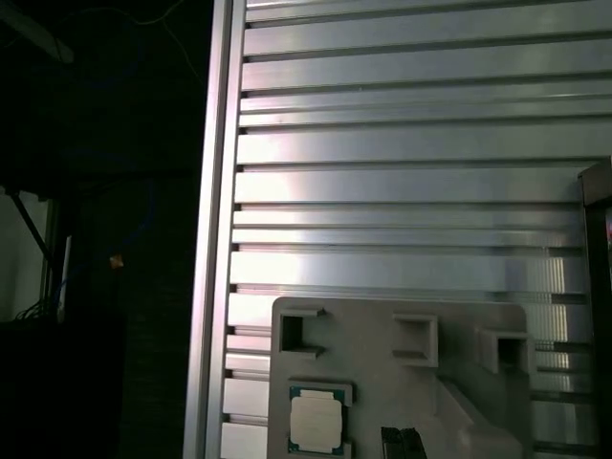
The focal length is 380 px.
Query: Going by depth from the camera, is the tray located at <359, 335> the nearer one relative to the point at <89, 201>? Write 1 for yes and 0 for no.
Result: 1
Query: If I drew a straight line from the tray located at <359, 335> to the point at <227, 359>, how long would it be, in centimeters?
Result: I'd say 12 centimeters.
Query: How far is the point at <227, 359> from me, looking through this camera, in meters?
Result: It's 0.33 meters away.
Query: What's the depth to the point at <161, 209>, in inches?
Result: The depth is 51 inches.
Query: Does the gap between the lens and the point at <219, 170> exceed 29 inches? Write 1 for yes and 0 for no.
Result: 0
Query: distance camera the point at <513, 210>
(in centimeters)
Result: The camera is 31 centimeters from the point at <513, 210>.
